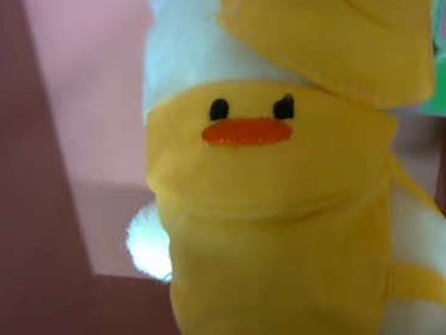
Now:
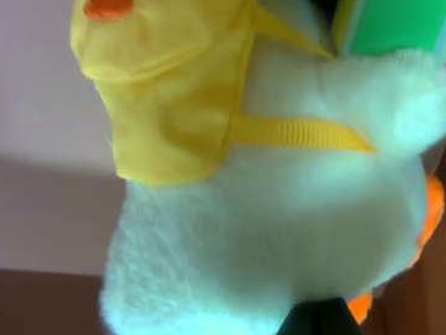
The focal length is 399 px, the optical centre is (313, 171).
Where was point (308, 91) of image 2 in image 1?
moved
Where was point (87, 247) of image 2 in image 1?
hidden
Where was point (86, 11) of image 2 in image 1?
moved
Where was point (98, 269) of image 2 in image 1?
hidden
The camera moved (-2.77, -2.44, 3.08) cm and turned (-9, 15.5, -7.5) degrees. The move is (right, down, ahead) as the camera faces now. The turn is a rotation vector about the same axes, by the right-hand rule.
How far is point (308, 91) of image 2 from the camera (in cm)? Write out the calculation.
Same point in image 1: it moved, so can't triangulate
Estimated depth ≈ 7.7 cm
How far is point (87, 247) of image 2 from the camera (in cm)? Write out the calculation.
Same point in image 1: hidden, so can't triangulate
Estimated depth ≈ 17.1 cm
